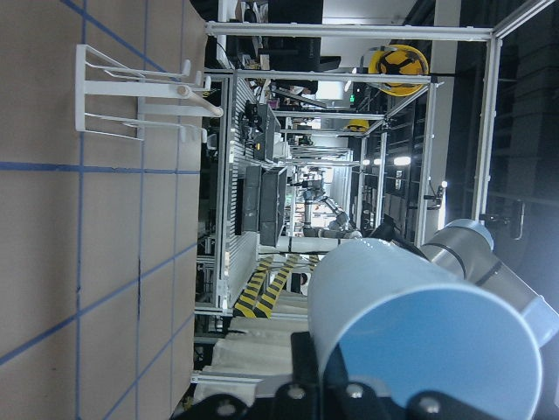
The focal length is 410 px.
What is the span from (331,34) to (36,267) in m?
1.03

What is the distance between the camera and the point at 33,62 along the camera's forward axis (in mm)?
532

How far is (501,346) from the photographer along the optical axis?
16.9 centimetres

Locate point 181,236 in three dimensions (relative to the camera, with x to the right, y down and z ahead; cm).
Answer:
(-29.3, 7.2, 114.0)

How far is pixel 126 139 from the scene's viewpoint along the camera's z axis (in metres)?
0.82

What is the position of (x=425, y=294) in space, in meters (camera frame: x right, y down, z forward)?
(0.065, 0.039, 0.191)

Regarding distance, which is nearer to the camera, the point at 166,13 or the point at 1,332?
the point at 1,332

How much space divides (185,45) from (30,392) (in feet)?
3.00

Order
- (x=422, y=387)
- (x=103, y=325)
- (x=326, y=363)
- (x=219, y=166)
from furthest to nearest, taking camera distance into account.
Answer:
(x=219, y=166) → (x=103, y=325) → (x=422, y=387) → (x=326, y=363)

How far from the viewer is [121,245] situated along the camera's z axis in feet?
2.66

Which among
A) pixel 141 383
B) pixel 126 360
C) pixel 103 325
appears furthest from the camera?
pixel 141 383

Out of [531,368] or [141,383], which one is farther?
[141,383]

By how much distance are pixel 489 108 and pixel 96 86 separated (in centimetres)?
108.6

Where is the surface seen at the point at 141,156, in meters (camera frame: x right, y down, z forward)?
(-0.315, -0.119, 0.888)

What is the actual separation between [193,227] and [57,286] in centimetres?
64.6

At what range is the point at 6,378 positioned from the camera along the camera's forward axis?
500 millimetres

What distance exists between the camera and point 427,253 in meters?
0.52

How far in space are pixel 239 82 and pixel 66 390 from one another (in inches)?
60.00

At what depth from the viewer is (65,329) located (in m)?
0.62

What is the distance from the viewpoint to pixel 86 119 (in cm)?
66.6

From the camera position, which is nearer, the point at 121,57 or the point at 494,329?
the point at 494,329

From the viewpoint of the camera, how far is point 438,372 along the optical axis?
0.19 meters

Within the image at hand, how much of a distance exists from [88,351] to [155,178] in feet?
1.37
